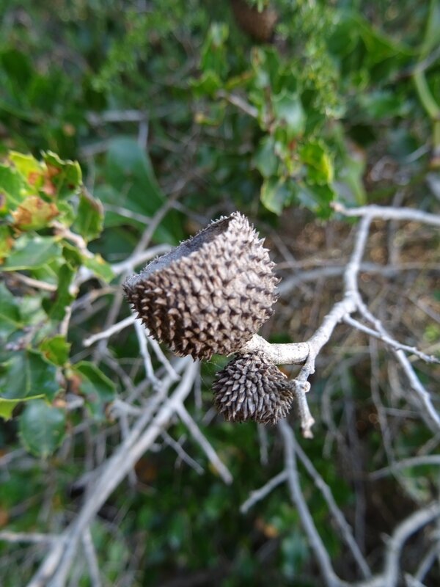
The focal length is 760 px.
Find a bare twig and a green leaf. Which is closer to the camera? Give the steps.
Bare twig: at (109, 331), depth ≈ 12.6 cm
Green leaf: at (138, 186), depth ≈ 18.1 cm
Depths: 12.6 < 18.1
Answer: bare twig
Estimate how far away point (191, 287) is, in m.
0.099
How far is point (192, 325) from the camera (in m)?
0.100
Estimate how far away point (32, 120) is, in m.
0.191
